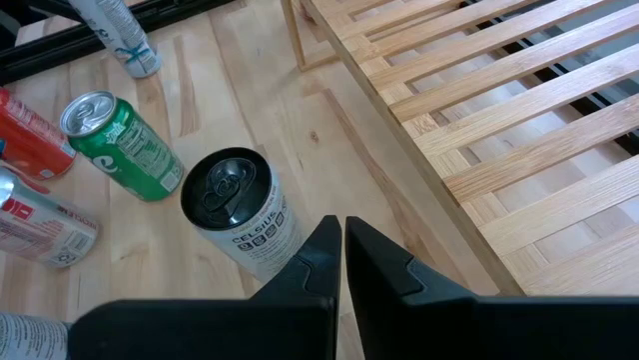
Would lifting the green can seen at [112, 135] straight up in the picture leave it on the left side of the image? Format: JSON -> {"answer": "yes"}
If the photo were cut along a vertical line running between the green can seen at [112, 135] and the dark lid, which piece would hold the dark lid, the left or right one? Format: JSON -> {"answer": "right"}
If x-coordinates increased from the right edge toward the left edge, would the red can seen at [36, 150] have a higher x-coordinate than the black-topped can seen at [236, 208]? Format: JSON -> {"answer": "yes"}
A vertical partition drawn in the image halfway between the dark lid and the red can seen at [36, 150] splits the picture in two. Which part holds the dark lid: left or right? Format: JSON -> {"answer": "right"}
Which direction should the dark lid be pushed, away from the camera or toward the camera, so it ends up the same distance from the lens as the red can seen at [36, 150]? Format: JSON -> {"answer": "away from the camera"}
